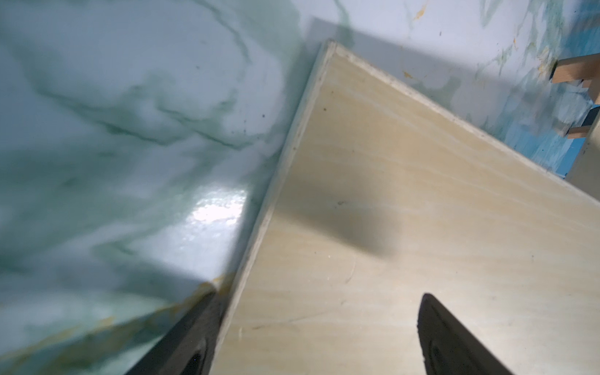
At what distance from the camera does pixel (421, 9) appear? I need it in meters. around 0.100 metres
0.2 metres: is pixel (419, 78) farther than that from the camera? no
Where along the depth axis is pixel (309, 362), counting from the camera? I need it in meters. around 0.132 metres
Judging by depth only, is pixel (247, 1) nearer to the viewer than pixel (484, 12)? yes
